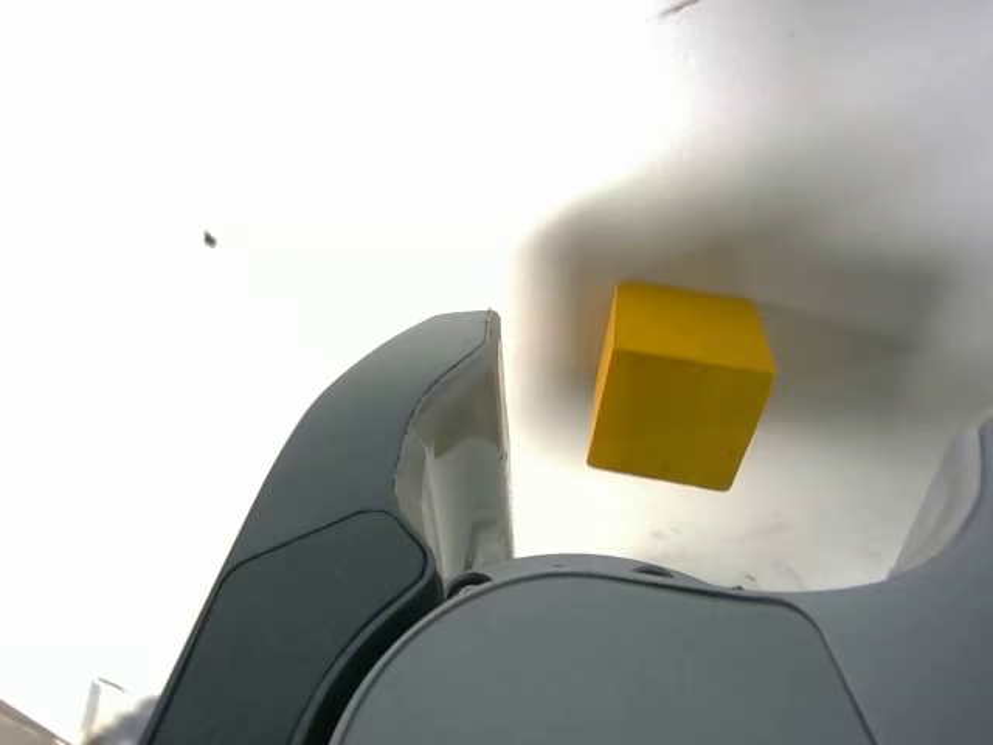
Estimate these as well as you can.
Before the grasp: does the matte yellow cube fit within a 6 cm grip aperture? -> yes
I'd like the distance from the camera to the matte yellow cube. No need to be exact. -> 15 cm
